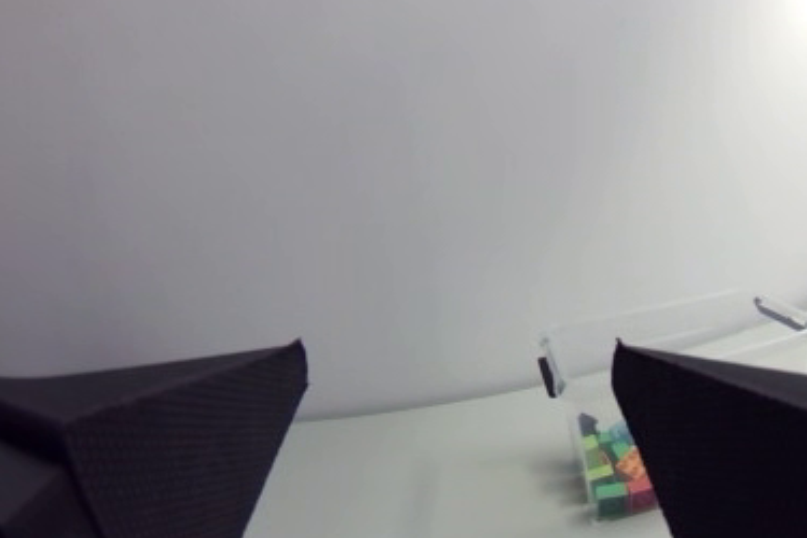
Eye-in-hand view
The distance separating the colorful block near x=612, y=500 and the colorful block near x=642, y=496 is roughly 0.032 m.
